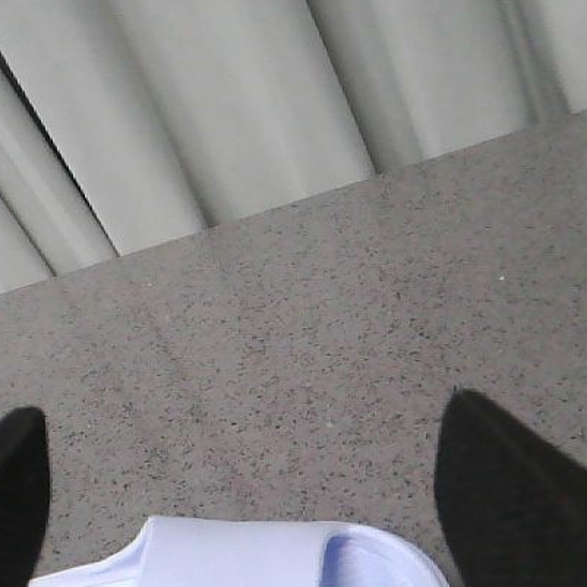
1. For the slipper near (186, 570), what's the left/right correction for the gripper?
2.3 centimeters left
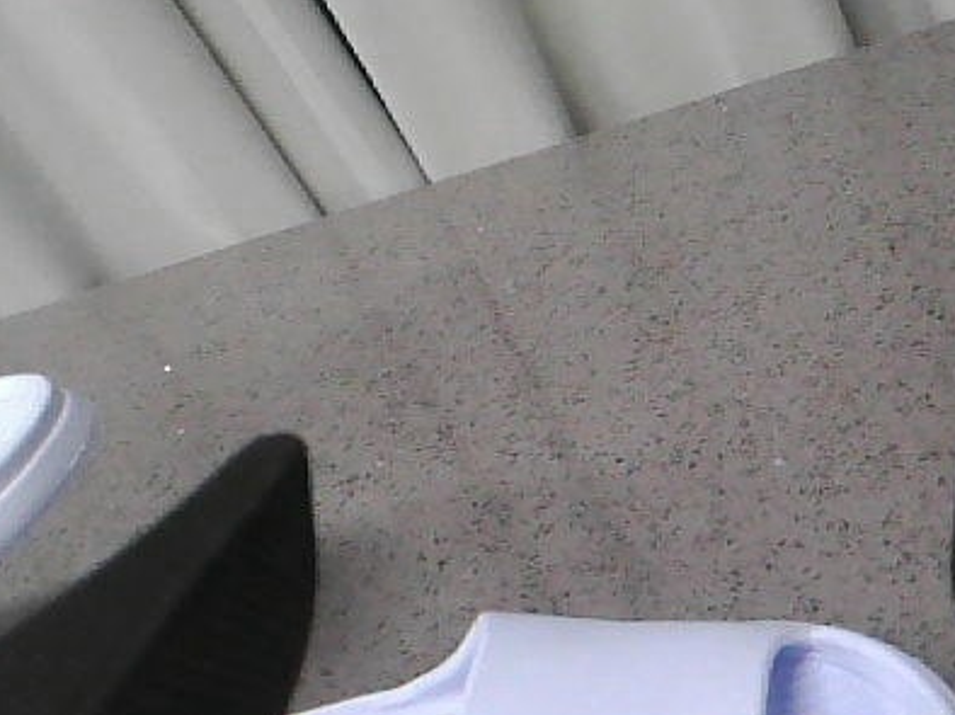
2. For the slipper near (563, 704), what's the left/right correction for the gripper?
1.7 centimeters left
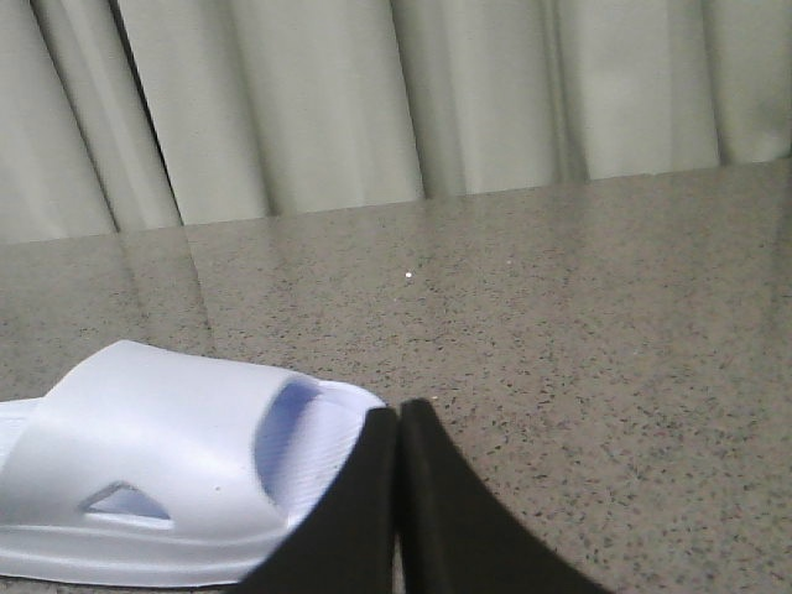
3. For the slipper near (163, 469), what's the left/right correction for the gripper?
7.7 centimeters left
